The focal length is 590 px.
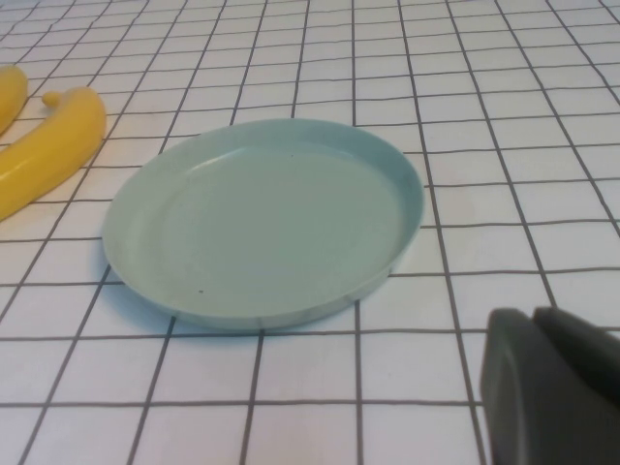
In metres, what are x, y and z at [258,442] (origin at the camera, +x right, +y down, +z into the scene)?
(-0.022, 0.086, 0.259)

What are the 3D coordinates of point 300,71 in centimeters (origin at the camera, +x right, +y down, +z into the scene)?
(-0.6, -15.5, 52.3)

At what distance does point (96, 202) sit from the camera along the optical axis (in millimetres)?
401

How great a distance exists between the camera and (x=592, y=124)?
423mm

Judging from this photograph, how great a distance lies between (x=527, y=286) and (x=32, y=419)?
0.255 meters

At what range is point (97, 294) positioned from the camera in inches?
13.13

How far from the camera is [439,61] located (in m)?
0.515

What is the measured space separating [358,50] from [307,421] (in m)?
0.384

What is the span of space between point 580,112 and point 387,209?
18.5 cm

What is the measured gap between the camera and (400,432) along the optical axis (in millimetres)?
256

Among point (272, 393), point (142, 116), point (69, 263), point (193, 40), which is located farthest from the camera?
point (193, 40)

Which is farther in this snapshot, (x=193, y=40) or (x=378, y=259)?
(x=193, y=40)

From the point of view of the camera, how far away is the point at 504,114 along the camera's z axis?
44.2cm

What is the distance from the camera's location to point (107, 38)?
2.023ft

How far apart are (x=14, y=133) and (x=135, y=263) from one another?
0.226m

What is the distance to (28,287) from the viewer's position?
1.131 ft

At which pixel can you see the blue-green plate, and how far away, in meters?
[383,276], 0.310 meters

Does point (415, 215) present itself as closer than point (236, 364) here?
No
